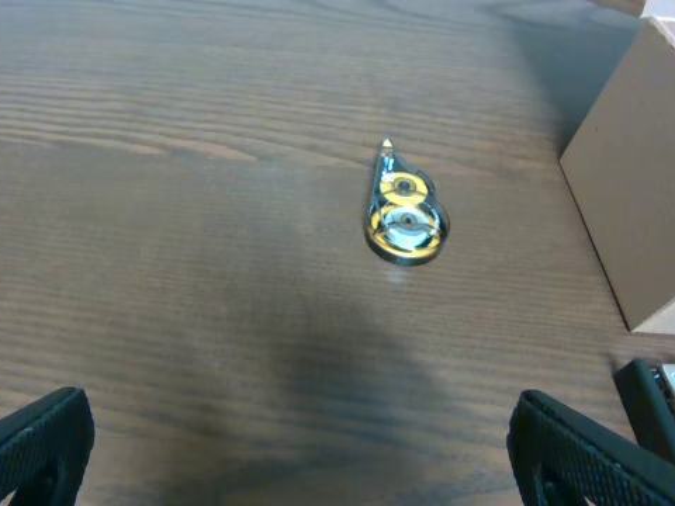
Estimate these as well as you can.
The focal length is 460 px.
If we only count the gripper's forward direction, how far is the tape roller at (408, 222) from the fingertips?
169 mm
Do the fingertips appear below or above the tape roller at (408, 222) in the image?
below
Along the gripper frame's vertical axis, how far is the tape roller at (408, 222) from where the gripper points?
26 mm down
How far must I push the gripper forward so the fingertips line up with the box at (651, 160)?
155 mm
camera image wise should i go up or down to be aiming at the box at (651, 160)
up
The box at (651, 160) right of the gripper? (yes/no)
yes
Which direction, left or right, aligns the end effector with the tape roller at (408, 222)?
right
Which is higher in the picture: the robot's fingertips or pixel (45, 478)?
the robot's fingertips
